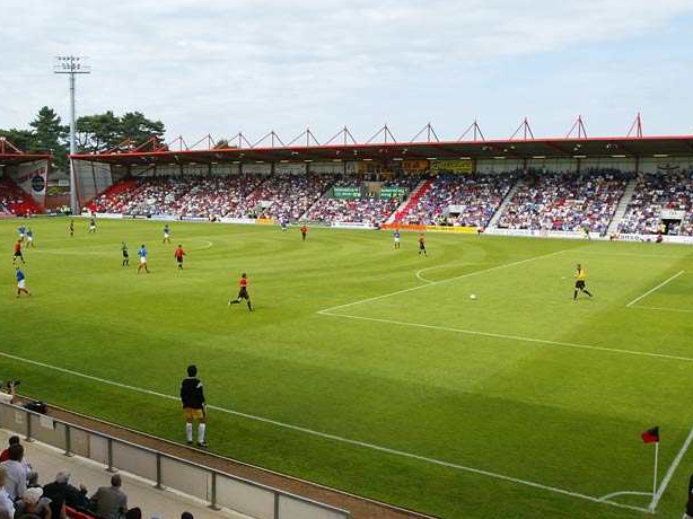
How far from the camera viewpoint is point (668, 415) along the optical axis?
1571 centimetres

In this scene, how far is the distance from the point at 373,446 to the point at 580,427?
4.65 metres

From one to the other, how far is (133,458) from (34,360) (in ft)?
30.7

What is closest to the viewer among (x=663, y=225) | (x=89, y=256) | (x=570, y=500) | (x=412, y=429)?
(x=570, y=500)

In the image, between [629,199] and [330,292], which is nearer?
[330,292]

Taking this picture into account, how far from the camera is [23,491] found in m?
8.48

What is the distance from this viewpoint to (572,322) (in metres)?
24.9

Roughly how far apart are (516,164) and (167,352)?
5937 cm

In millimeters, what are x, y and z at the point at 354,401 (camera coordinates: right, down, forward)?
(184, 3332, 16083)

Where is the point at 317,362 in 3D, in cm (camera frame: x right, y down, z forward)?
(-83, 290, 1916)

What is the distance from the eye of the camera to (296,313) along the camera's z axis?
2577cm

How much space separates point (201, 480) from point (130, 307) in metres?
17.0

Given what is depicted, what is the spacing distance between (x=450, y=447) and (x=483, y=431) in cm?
112

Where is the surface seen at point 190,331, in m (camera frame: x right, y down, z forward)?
(-5.22, 2.39, 22.49)

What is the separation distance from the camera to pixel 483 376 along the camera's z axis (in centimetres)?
1816

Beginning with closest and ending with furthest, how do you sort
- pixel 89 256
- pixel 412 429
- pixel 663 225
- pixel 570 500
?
pixel 570 500 < pixel 412 429 < pixel 89 256 < pixel 663 225

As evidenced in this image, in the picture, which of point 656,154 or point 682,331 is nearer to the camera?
point 682,331

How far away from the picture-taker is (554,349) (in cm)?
2111

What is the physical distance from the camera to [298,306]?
27095mm

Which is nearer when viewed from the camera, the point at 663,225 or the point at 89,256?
the point at 89,256

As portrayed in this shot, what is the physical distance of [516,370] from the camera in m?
18.7

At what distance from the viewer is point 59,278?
110 feet

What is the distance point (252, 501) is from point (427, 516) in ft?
9.38
